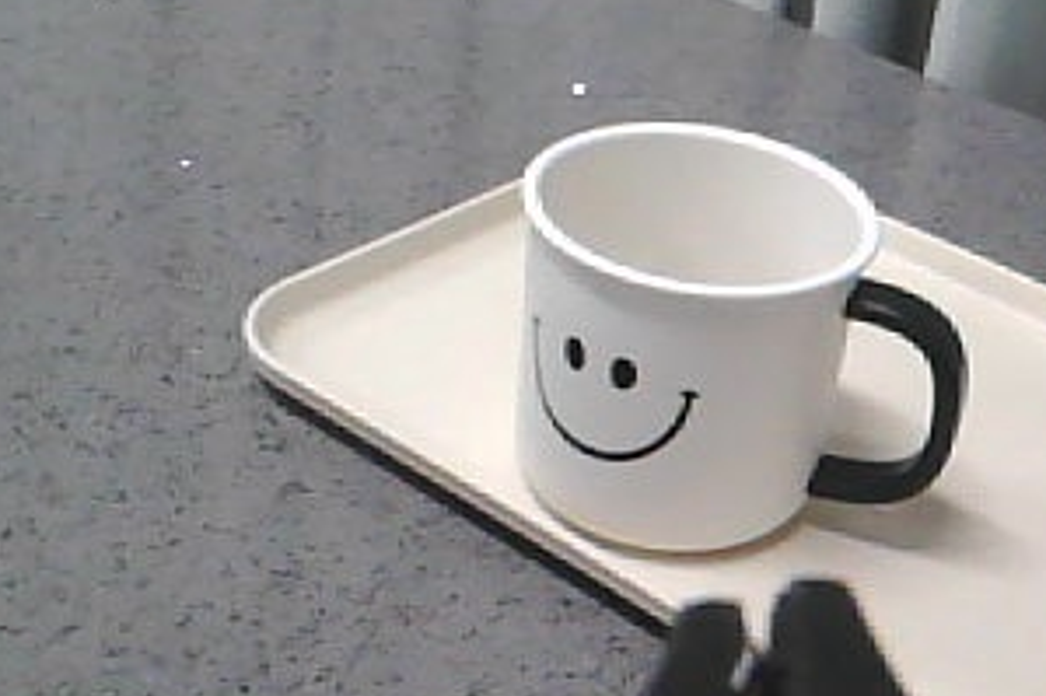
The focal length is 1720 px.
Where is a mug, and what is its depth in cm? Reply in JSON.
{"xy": [697, 257], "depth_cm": 49.6}
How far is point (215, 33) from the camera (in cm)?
71.3
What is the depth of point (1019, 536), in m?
0.487
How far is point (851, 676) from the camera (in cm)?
9.9
